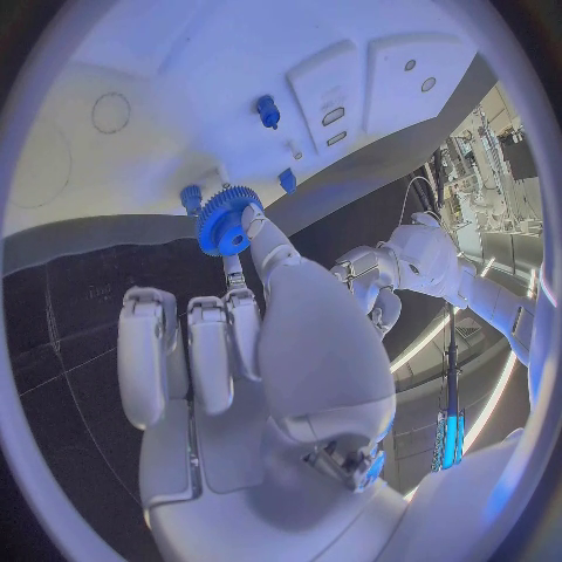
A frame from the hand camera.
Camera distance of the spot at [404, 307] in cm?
97.6 cm

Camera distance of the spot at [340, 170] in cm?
25.2 cm

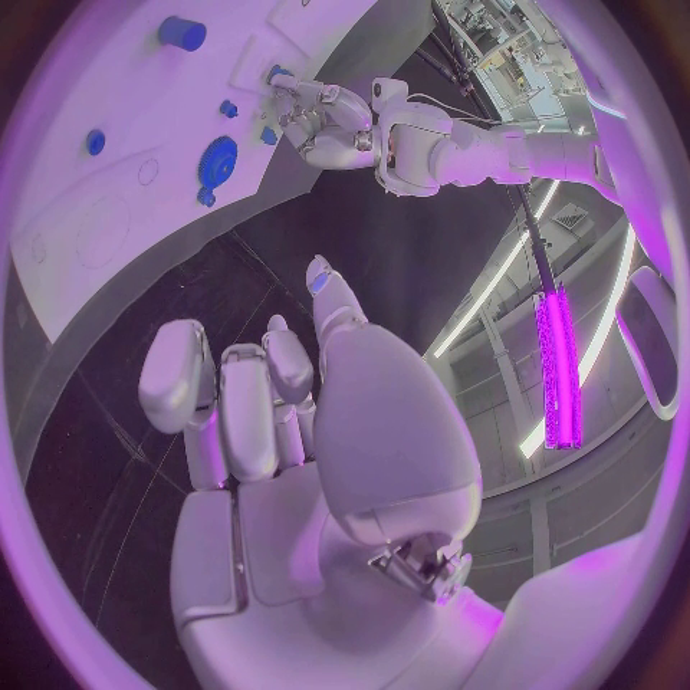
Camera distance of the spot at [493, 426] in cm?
203.3 cm

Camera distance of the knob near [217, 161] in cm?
16.9 cm

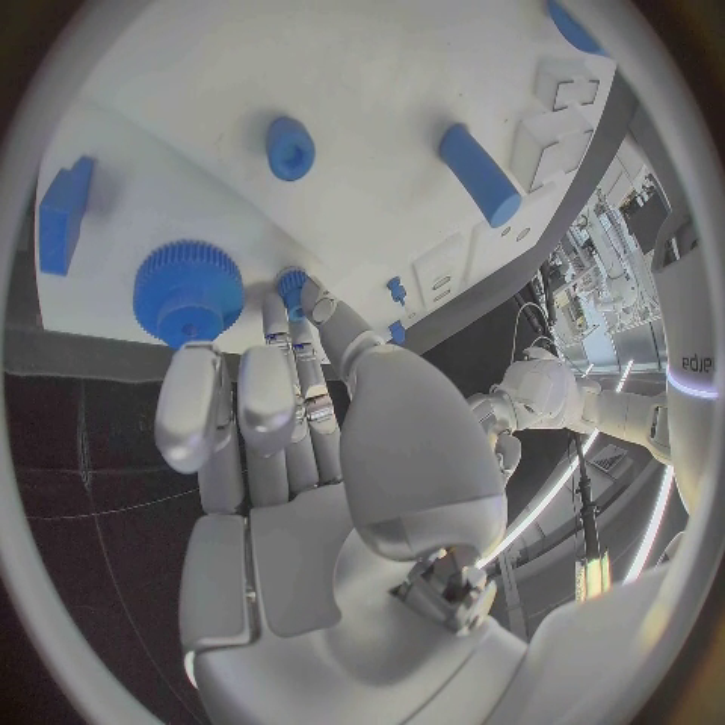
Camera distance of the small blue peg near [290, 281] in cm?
11.4 cm

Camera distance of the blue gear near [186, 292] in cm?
7.3 cm

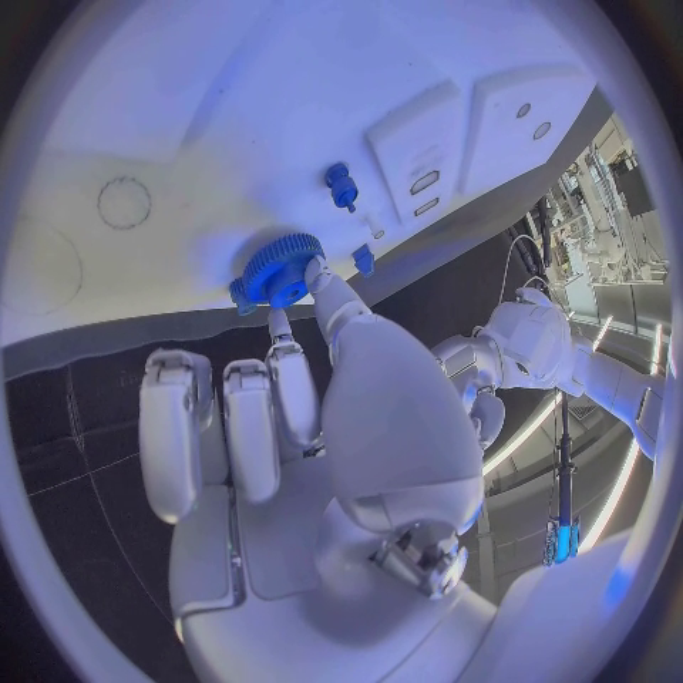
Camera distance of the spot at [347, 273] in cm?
25.2 cm

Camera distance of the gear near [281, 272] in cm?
11.5 cm

